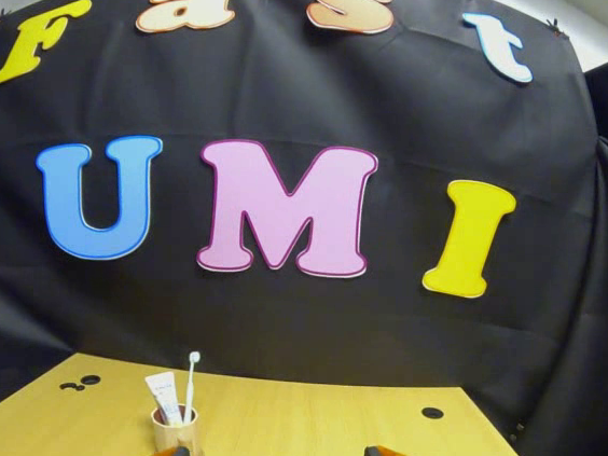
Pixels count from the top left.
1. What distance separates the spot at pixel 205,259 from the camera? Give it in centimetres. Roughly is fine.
approx. 70 cm
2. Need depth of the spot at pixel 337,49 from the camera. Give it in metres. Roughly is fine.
approx. 0.68 m
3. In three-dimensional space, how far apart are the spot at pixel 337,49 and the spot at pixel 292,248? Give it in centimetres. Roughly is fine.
approx. 52 cm
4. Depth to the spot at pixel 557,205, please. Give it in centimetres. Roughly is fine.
approx. 72 cm
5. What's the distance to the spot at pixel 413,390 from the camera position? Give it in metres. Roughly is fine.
approx. 0.78 m
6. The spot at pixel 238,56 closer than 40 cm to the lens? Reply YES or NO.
NO
